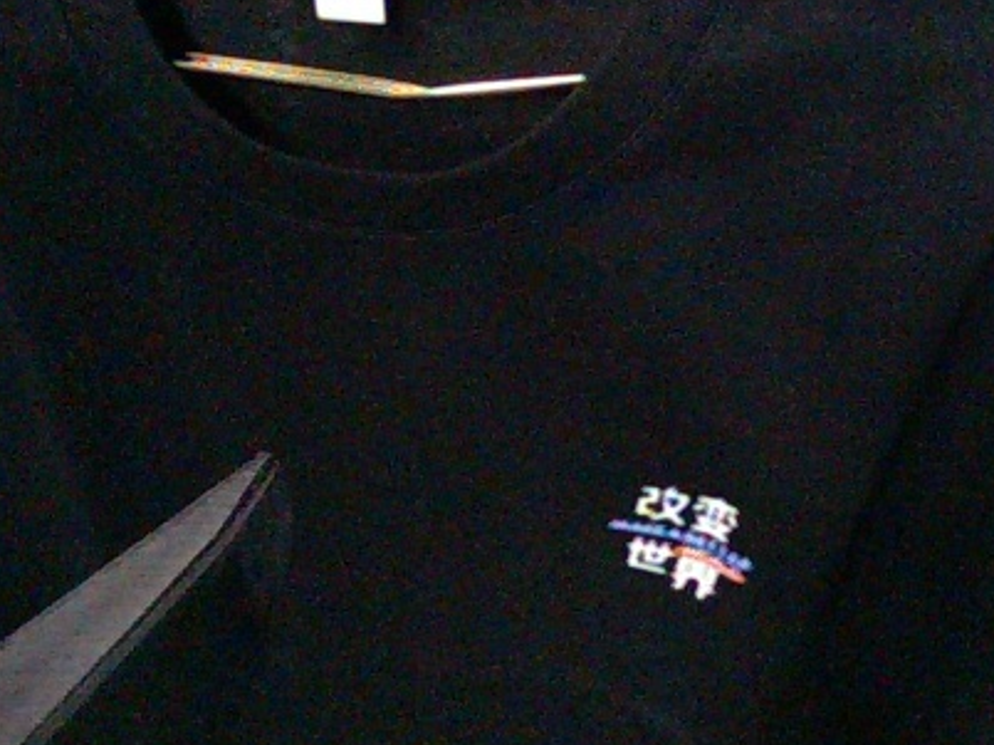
Q1. The black T-shirt located at [540, 449]: nearer than 0.5 m to the end effector's fingertips? Return a boolean.
A1. true

